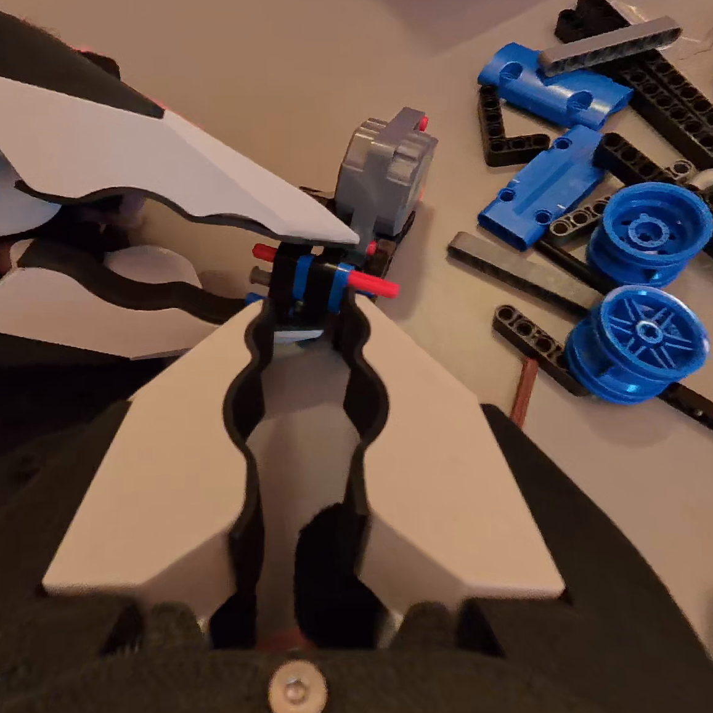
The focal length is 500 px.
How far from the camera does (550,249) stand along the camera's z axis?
0.189 metres

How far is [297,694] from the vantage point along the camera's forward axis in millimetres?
52

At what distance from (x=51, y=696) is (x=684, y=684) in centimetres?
6.6

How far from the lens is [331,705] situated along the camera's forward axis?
50 millimetres

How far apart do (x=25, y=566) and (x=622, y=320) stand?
0.515 ft

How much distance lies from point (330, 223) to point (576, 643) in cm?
12.0

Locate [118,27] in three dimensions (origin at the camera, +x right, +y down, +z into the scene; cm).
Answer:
(-14.7, -20.1, 28.5)

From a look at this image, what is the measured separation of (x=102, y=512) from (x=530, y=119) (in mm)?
223

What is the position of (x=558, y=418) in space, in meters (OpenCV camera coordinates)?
(0.063, 0.019, 0.169)

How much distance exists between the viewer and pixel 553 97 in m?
0.210

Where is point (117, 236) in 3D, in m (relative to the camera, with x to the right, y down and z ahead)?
(-0.108, -0.054, 0.211)

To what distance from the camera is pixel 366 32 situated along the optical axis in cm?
25.4

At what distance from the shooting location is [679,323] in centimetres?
16.0

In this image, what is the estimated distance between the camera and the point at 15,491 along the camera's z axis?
0.511ft

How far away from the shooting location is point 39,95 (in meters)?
0.115

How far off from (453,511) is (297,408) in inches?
4.32

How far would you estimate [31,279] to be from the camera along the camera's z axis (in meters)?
0.135
